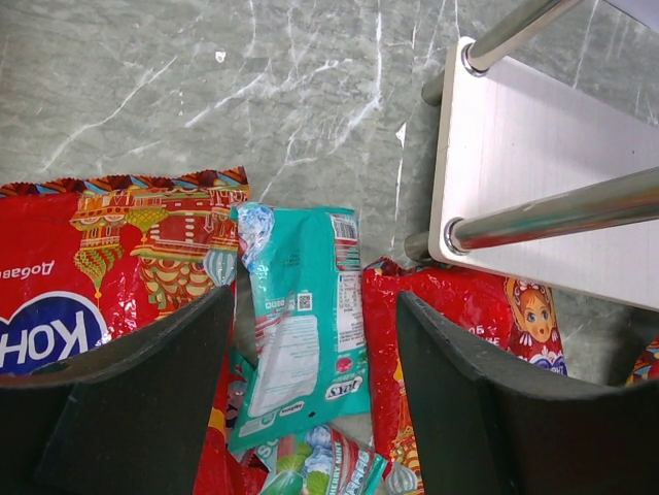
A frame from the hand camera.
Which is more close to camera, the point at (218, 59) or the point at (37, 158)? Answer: The point at (37, 158).
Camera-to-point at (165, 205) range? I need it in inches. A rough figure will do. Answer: ~9 inches.
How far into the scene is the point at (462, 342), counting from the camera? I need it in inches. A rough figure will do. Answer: ~4 inches.
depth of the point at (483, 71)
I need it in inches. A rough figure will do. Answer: ~14 inches.
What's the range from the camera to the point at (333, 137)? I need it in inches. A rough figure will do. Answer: ~14 inches.
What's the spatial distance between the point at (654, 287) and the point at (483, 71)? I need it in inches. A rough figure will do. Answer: ~11 inches.
